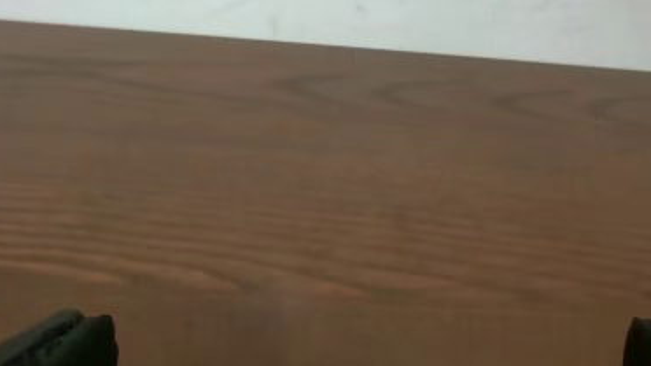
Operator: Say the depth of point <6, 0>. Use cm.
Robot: ~59.4cm.
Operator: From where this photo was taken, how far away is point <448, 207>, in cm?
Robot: ~39.3cm.
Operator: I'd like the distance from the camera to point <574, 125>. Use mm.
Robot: ~495mm.
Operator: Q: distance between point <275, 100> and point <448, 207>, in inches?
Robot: ~7.6in.
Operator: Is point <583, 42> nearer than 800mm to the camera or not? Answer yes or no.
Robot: Yes.
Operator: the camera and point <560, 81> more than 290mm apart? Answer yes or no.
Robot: Yes.
